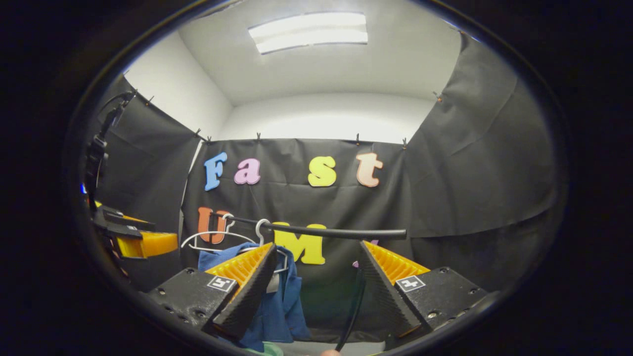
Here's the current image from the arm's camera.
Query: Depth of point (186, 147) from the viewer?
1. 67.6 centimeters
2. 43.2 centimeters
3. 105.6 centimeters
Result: 3. 105.6 centimeters
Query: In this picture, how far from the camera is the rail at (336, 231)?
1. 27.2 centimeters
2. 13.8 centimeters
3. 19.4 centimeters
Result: 1. 27.2 centimeters
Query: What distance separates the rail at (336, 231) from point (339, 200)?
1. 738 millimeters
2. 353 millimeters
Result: 1. 738 millimeters
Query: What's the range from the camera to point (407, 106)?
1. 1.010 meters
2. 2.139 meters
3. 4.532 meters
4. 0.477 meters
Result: 2. 2.139 meters
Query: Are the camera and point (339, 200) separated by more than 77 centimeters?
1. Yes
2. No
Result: 1. Yes
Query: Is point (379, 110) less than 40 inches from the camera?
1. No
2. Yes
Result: 1. No
